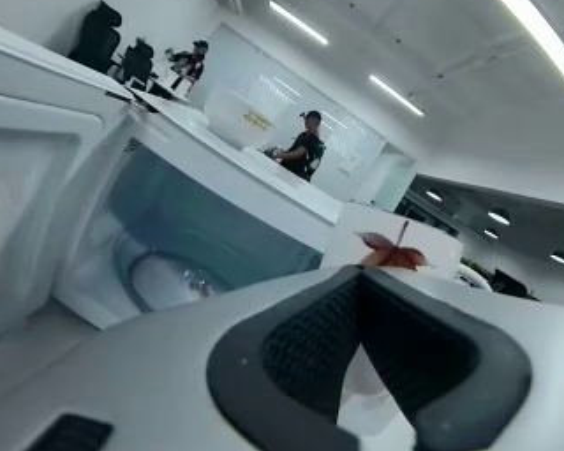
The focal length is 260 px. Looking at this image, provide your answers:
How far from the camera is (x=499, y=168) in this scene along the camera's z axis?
3.105m

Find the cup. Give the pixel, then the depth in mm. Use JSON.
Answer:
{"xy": [395, 251], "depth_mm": 125}

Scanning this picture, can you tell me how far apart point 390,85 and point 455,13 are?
7.755 feet

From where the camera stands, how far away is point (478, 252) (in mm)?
5278

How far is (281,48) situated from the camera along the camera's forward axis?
15.505ft

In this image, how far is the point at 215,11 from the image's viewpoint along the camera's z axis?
14.683 feet

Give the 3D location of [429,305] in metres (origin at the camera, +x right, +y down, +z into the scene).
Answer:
(0.044, 0.028, 0.078)

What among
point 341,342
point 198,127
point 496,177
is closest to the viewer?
point 341,342

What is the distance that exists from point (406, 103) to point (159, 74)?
13.827 ft

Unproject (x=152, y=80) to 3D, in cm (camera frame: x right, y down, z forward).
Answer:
(-177.0, -171.5, 309.0)

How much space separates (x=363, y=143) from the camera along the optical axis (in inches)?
199.70

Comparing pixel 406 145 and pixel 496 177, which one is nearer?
pixel 496 177

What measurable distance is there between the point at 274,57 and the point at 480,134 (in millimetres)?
4379

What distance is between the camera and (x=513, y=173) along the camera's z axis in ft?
9.317

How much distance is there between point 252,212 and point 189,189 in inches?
10.40

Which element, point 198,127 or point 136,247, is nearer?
point 198,127

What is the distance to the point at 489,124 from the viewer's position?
3.421 m

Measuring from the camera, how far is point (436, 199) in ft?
17.374
